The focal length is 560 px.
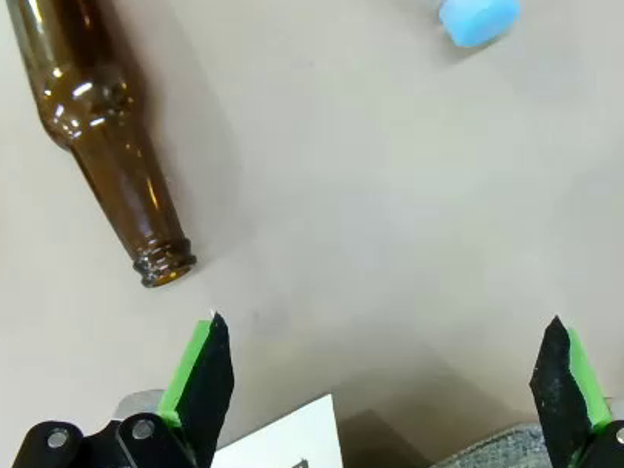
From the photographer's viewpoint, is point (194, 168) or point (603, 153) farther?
point (194, 168)

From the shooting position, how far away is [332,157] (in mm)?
246

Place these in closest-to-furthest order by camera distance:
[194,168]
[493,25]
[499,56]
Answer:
[493,25] → [499,56] → [194,168]

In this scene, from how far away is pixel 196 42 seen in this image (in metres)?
0.264

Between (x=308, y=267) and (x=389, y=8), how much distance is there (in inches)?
4.92

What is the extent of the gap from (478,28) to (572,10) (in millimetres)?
60

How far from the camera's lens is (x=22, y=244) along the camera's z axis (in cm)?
28.2

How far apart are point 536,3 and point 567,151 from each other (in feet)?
0.234

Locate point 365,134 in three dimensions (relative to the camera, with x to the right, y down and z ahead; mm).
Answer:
(24, -44, 244)

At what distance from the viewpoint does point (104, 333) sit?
26.8cm

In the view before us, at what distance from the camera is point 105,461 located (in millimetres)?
94

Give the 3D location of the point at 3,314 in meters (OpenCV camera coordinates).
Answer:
(-0.175, 0.048, 0.283)

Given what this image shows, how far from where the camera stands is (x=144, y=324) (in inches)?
10.36

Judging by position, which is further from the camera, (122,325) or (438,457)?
(122,325)

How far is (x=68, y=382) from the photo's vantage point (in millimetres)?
272

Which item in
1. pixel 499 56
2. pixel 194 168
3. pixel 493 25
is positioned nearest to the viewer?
pixel 493 25

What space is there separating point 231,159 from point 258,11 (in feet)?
0.244

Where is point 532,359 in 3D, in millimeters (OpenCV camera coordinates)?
(94, 55, 225)

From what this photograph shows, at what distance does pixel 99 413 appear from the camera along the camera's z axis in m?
0.267

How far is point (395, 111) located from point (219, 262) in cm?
10.5

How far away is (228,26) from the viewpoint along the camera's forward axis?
260 millimetres

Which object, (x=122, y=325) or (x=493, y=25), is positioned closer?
(x=493, y=25)

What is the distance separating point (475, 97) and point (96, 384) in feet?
0.761
